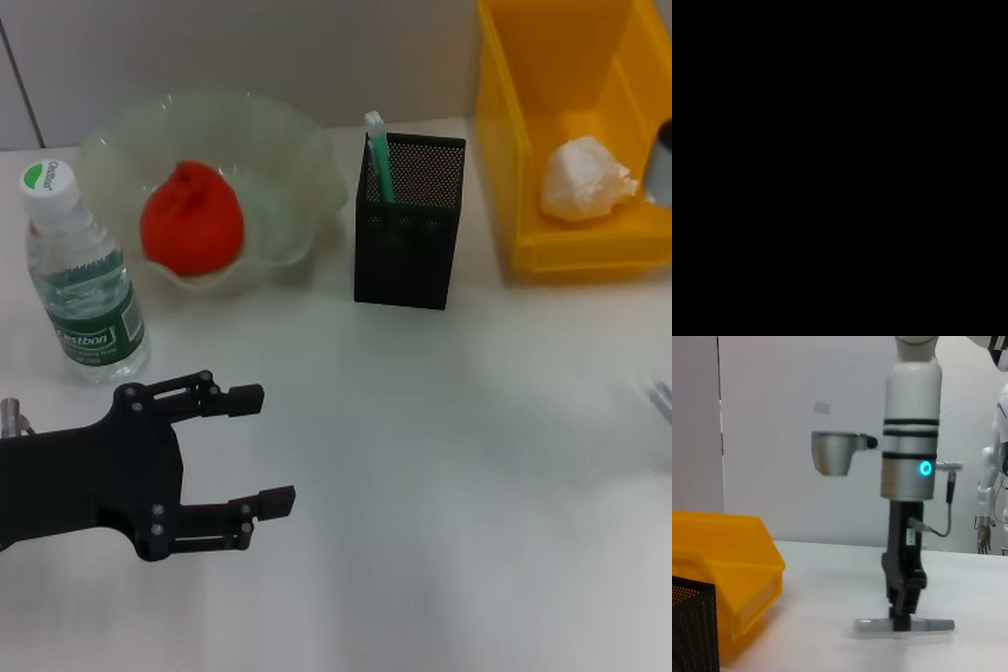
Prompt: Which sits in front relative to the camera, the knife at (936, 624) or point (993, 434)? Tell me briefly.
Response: Should be the knife at (936, 624).

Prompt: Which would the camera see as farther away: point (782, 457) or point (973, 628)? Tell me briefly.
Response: It would be point (782, 457).

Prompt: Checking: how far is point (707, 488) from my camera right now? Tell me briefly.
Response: Close to 2.6 feet.

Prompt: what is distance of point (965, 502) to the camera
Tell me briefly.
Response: About 8.4 feet.

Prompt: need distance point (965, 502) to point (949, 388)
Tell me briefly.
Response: Roughly 2.2 feet in a straight line.

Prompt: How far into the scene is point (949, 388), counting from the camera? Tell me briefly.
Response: The camera is 8.0 feet from point (949, 388).

